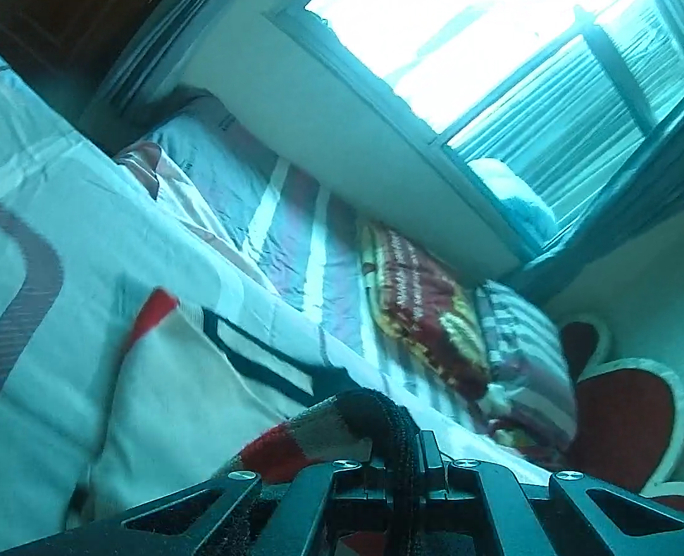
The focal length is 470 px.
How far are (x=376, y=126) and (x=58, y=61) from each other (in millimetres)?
1344

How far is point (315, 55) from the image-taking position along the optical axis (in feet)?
5.421

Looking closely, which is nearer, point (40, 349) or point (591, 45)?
point (40, 349)

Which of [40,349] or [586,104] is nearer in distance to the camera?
[40,349]

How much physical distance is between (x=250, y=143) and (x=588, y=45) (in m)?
1.472

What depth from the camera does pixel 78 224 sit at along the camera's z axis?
1.019ft

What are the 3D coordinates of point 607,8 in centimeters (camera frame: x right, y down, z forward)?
(110.8, -123.4, 160.1)

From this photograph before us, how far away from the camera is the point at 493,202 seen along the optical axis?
2.026m

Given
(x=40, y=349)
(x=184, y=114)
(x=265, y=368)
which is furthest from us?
(x=184, y=114)

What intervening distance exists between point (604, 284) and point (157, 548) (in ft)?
7.948

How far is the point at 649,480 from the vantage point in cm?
140.2

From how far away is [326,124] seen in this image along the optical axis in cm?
179.2

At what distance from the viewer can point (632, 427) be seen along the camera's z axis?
1583mm

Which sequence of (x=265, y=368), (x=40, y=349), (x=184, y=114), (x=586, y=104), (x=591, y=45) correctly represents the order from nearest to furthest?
(x=40, y=349) → (x=265, y=368) → (x=184, y=114) → (x=591, y=45) → (x=586, y=104)

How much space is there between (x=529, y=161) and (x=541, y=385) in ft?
5.076

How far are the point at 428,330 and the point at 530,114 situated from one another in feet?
5.509

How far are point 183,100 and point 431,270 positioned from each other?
1.103 metres

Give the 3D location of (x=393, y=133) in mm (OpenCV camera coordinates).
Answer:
(194, -583, 1836)

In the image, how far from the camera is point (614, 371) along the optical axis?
5.889 ft

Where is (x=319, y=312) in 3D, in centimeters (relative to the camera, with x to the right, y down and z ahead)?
(-5.4, 8.3, 115.2)

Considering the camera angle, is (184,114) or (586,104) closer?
(184,114)

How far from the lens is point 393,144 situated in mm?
1860

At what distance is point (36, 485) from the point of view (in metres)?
0.188
